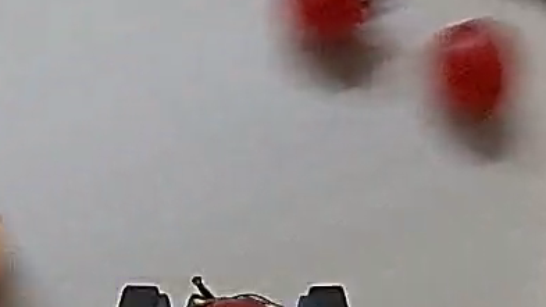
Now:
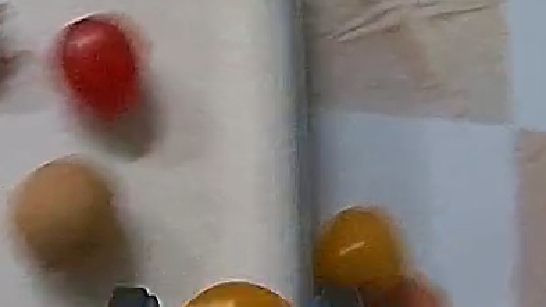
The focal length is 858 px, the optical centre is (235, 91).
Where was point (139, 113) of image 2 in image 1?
[500, 120]
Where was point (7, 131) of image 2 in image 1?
[367, 118]
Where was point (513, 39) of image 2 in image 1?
out of view
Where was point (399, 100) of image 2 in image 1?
out of view
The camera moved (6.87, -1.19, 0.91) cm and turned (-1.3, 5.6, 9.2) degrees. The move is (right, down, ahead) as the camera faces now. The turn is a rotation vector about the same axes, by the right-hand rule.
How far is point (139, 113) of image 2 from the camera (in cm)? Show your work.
In image 1: (500, 120)
Lens distortion: too large to triangulate
Depth by eye ≈ 21.2 cm
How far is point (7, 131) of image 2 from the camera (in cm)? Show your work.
In image 1: (367, 118)
Lens distortion: too large to triangulate
Depth by eye ≈ 20.5 cm
